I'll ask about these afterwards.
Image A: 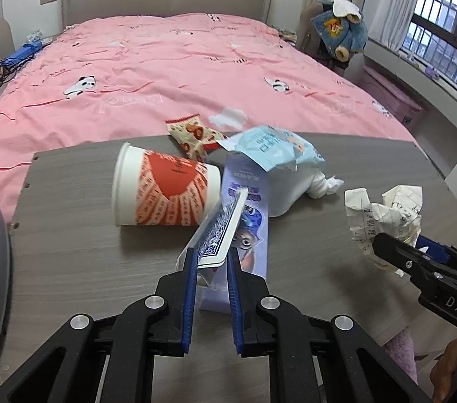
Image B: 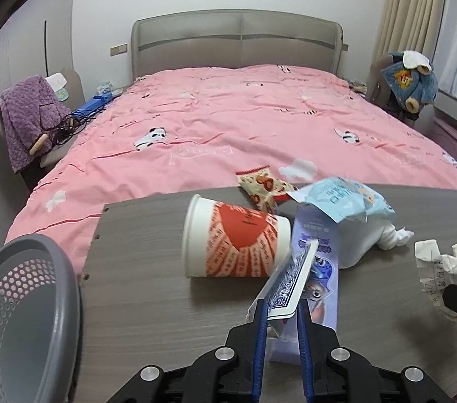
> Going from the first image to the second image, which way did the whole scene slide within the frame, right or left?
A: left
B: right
B
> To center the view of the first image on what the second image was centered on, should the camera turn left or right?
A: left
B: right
A
